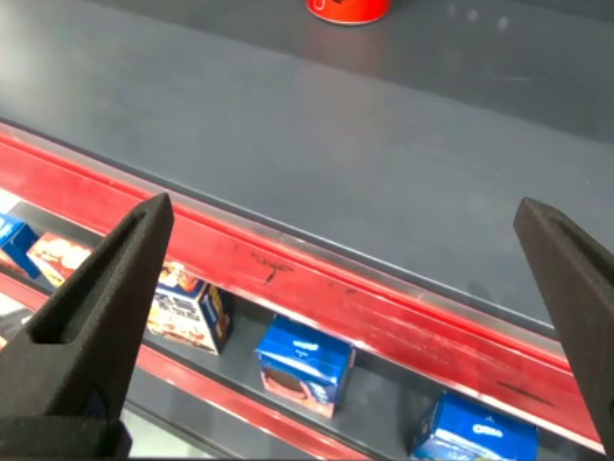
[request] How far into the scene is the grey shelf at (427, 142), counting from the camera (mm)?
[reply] 301
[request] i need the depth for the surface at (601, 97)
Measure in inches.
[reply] 13.3
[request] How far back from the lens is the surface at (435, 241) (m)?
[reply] 0.256
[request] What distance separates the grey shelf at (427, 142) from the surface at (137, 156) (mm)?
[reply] 189
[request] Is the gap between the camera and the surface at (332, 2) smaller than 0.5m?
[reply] yes
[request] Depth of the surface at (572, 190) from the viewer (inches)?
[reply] 11.1
